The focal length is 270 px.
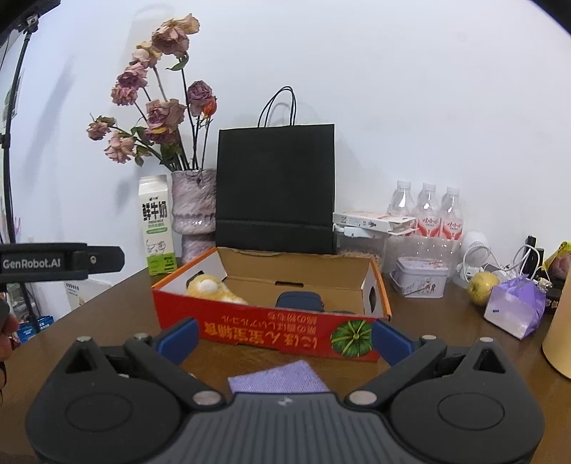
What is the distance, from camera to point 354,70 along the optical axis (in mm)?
499

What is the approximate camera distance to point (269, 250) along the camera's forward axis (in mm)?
555

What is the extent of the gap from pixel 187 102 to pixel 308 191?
30.4 cm

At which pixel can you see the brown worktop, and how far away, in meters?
(106, 314), 0.398 meters

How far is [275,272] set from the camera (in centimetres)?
54.8

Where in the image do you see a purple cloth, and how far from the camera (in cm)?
(276, 376), 28.2 cm

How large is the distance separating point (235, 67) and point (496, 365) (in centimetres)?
75.2

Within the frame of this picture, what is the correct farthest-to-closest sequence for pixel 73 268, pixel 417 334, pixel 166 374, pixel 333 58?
pixel 333 58, pixel 417 334, pixel 73 268, pixel 166 374

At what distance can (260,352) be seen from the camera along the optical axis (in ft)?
1.10

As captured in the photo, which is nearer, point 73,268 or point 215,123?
point 73,268

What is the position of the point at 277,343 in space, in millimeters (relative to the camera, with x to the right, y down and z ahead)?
(-12, 112, 331)

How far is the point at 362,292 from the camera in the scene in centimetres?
49.9

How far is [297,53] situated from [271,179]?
1.154 ft

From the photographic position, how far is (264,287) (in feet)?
1.76

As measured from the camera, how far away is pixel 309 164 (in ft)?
1.60

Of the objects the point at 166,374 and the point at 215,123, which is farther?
the point at 215,123

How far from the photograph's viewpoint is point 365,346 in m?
0.31

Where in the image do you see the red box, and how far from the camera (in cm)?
[271,329], 32.4 cm

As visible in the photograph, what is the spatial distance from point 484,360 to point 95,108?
3.751ft

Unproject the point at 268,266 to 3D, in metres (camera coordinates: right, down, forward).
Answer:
(-0.036, 0.019, 0.547)
